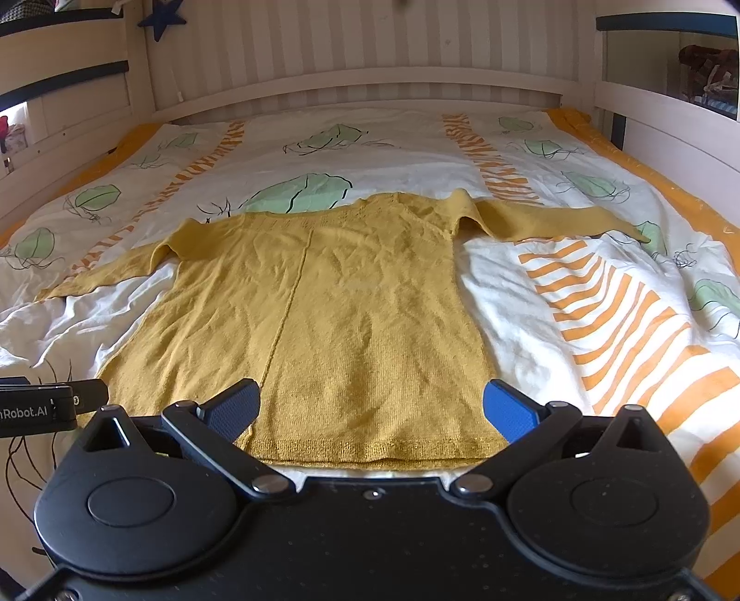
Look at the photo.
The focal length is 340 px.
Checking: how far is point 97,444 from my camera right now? 61 millimetres
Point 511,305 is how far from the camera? 323 millimetres
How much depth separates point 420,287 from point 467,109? 764 millimetres
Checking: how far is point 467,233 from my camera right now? 438 millimetres
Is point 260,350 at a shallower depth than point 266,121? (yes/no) yes
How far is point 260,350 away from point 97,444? 220 millimetres
